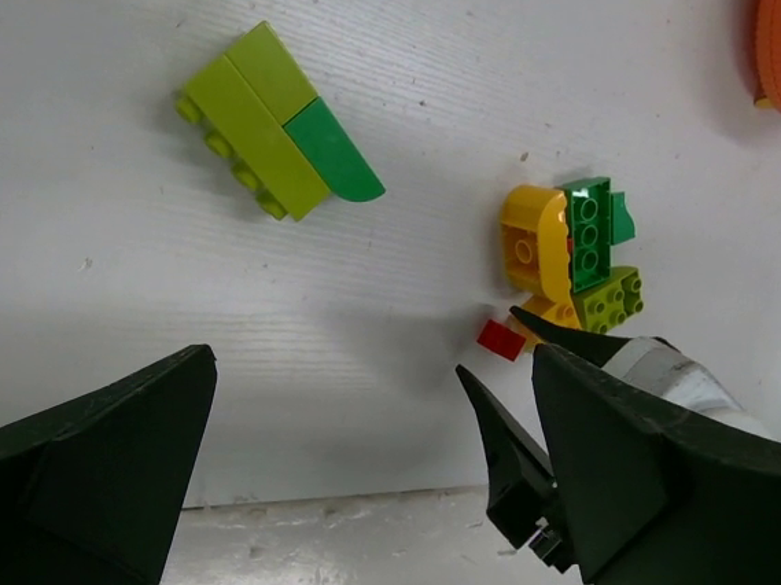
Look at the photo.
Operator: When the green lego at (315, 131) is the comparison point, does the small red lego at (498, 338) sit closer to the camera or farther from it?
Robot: farther
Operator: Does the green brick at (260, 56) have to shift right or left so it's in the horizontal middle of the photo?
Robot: right
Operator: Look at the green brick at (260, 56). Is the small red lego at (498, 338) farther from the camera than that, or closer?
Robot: farther
